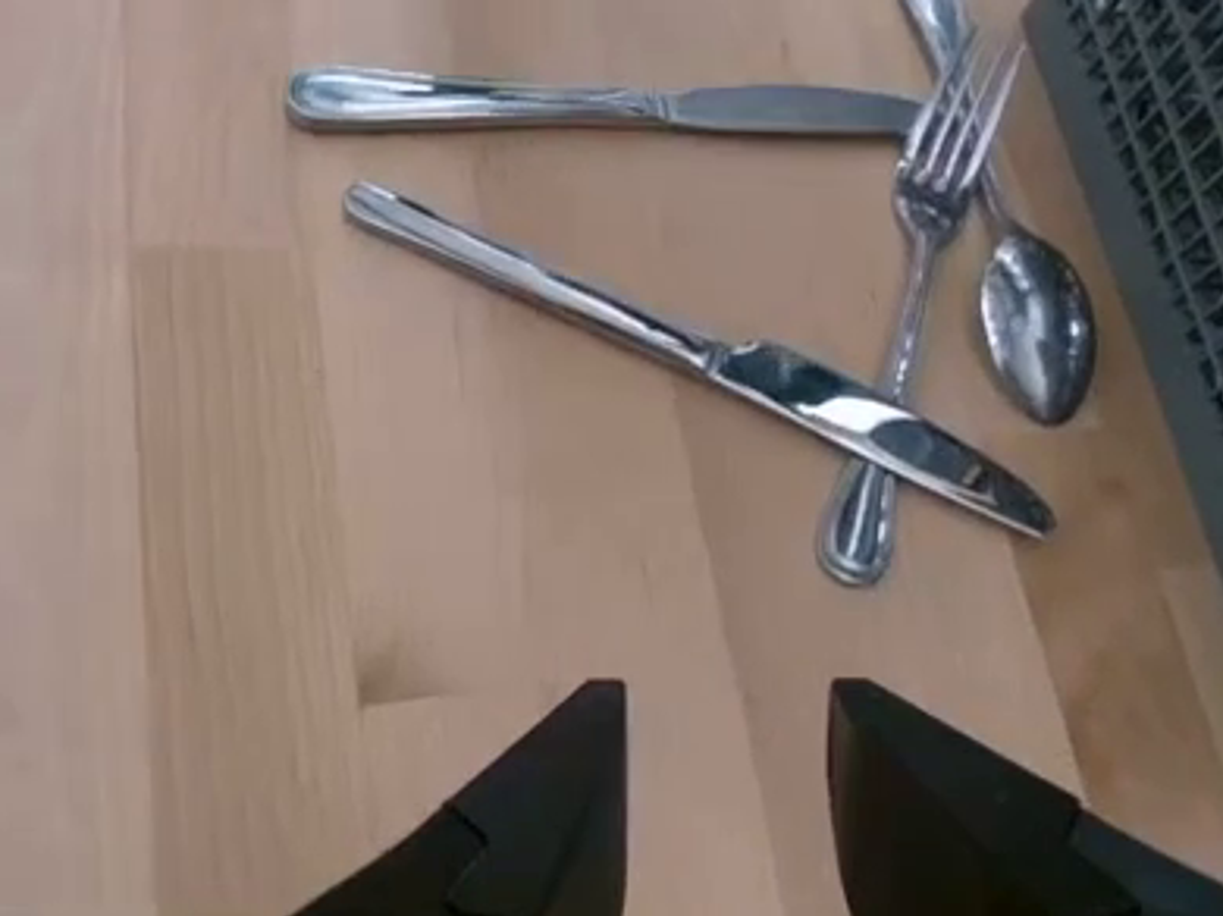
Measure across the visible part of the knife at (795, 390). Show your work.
Real span ≈ 22.3 cm
Edge pixels: (354, 185), (1048, 509)
Apparent span = √((1048 - 354)² + (509 - 185)²) = 766 px
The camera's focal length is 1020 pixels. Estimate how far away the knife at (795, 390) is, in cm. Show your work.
Distance from the camera = focal length · real span / apparent span = 1020 · 22.3 / 766 = 29.7 cm
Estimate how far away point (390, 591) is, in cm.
25.5
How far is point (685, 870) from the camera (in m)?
0.249
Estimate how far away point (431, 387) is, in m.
0.276
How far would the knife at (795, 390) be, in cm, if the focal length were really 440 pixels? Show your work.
Distance from the camera = focal length · real span / apparent span = 440 · 22.3 / 766 = 12.8 cm
